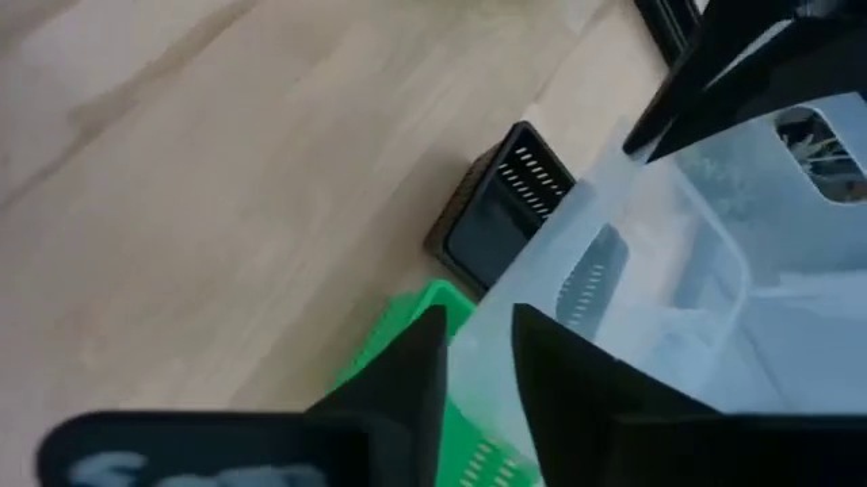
(1) is the green basket seen at [480, 461] down or up from the black basket seen at [516, 184] in the photo? one word answer
Solution: Down.
(2) Are the gripper's fingertips right or left of the black basket seen at [516, 184] from this viewpoint?
Solution: Left.
(3) As pictured, are the gripper fingers to the right or the left of the green basket seen at [480, 461]?
Solution: Left.
